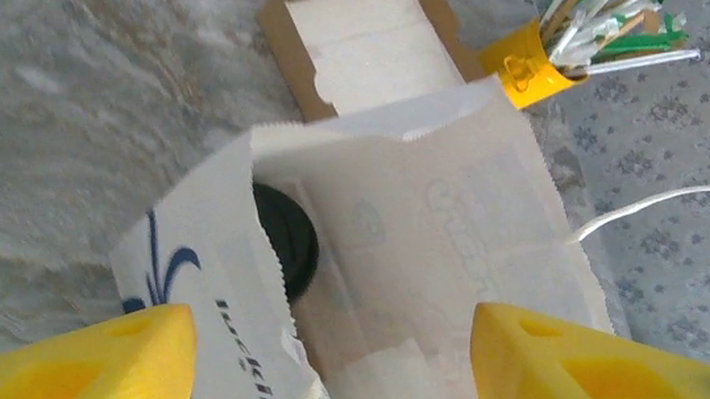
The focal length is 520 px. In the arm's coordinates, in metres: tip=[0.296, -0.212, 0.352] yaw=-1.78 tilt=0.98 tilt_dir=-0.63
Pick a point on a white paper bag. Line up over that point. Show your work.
White paper bag: pixel (428, 196)
Spot straight below the gripper: (83, 356)
Offset right in the image ~ 0.115 m
Offset up in the image ~ 0.070 m
Image right, in the arm's axes = (cos(yaw), sin(yaw)) = (cos(-1.78), sin(-1.78)) = (-0.208, -0.978)
Image up, in the arm's axes = (-sin(yaw), cos(yaw)) = (0.978, -0.208)
Move = offset right * image right + offset up * image up = 0.115 * (-0.208, -0.978) + 0.070 * (0.978, -0.208) = (0.045, -0.127) m
New position = tip + move = (0.296, -0.212) + (0.045, -0.127) = (0.341, -0.339) m
Length of the move = sqrt(0.045**2 + (-0.127)**2) = 0.135 m
Lined up to begin with (within 0.02 m)? 0.135 >= 0.02, so no
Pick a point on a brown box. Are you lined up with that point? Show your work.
Brown box: pixel (275, 23)
Spot straight below the gripper: (83, 356)
Offset right in the image ~ 0.114 m
Offset up in the image ~ 0.294 m
Image right, in the arm's axes = (cos(yaw), sin(yaw)) = (cos(-1.78), sin(-1.78)) = (-0.208, -0.978)
Image up, in the arm's axes = (-sin(yaw), cos(yaw)) = (0.978, -0.208)
Move = offset right * image right + offset up * image up = 0.114 * (-0.208, -0.978) + 0.294 * (0.978, -0.208) = (0.264, -0.173) m
New position = tip + move = (0.296, -0.212) + (0.264, -0.173) = (0.560, -0.385) m
Length of the move = sqrt(0.264**2 + (-0.173)**2) = 0.316 m
Lined up (within 0.02 m)? 0.316 >= 0.02, so no
